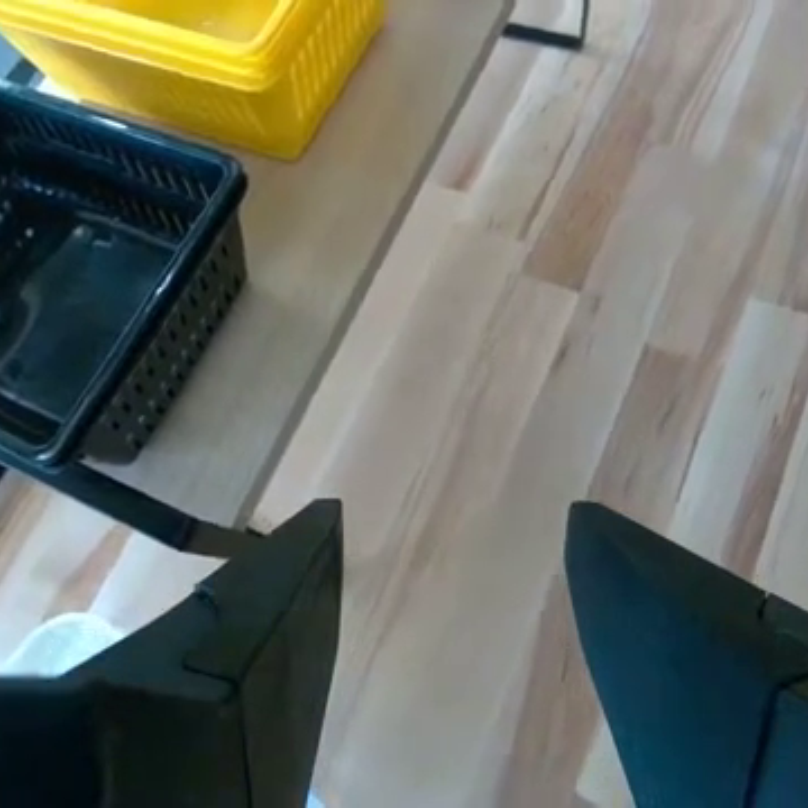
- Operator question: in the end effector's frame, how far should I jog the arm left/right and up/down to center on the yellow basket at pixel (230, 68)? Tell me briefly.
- You'd move 7.1 cm left and 8.1 cm up.
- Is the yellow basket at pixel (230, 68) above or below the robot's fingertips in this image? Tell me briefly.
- In the image, the yellow basket at pixel (230, 68) is above the robot's fingertips.
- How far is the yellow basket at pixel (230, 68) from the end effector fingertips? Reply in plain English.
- Straight-line range from the fingertips to the yellow basket at pixel (230, 68): 21.1 cm.
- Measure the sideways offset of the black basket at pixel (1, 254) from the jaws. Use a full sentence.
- Seen from the wrist camera, the black basket at pixel (1, 254) is offset from the fingertips by 18.7 cm left.
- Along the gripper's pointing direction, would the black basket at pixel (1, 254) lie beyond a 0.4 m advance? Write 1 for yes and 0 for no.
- 0
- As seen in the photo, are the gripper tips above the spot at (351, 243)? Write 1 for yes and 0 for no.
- 0.
